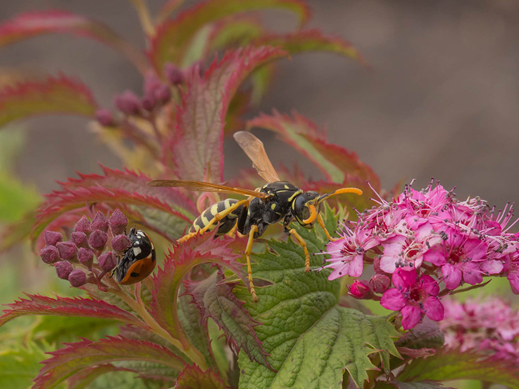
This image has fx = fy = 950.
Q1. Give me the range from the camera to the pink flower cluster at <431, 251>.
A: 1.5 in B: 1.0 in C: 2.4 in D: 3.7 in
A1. D

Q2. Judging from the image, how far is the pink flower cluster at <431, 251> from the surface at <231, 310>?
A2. 0.8 in

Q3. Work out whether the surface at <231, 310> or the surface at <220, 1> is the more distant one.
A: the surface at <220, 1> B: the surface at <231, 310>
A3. A

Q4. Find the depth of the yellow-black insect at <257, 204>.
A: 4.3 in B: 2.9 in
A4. A

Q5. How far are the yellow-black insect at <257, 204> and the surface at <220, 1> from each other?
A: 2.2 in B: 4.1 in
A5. A

